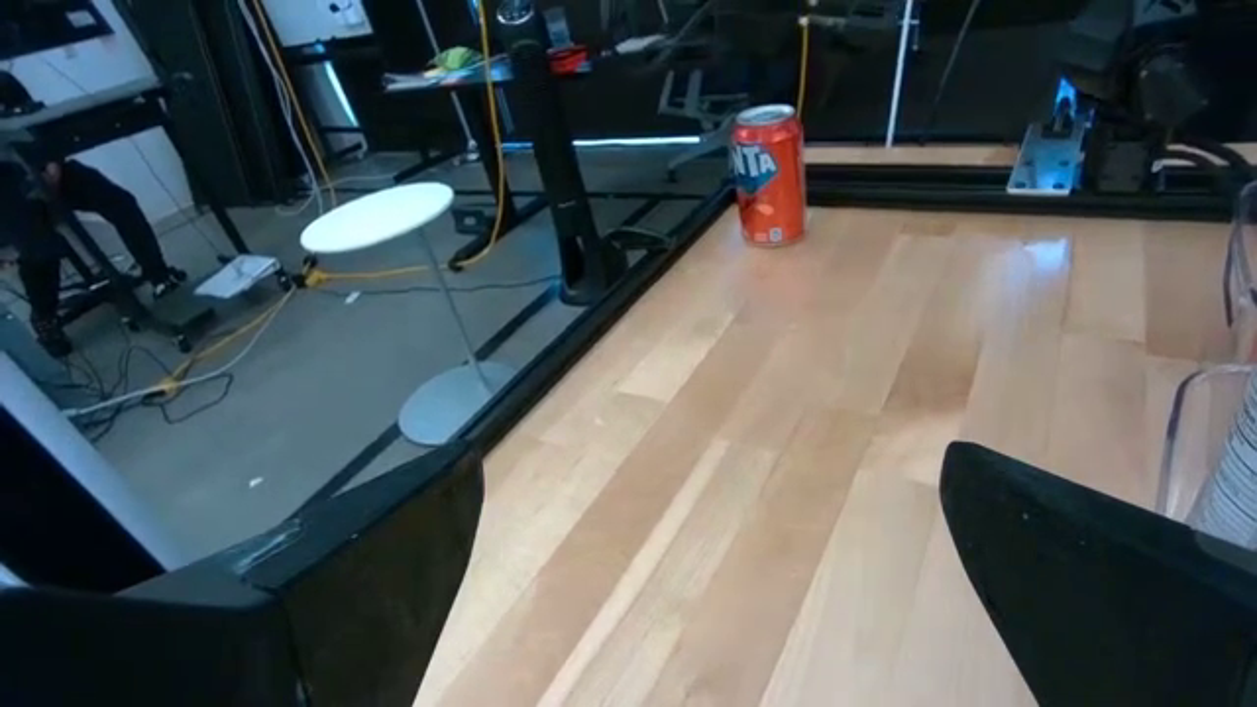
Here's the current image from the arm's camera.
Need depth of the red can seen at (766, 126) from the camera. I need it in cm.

Estimated at 57.3 centimeters.

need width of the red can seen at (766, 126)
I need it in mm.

My estimate is 66 millimeters.

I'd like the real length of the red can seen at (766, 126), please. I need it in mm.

I'd put the red can seen at (766, 126) at 128 millimeters.

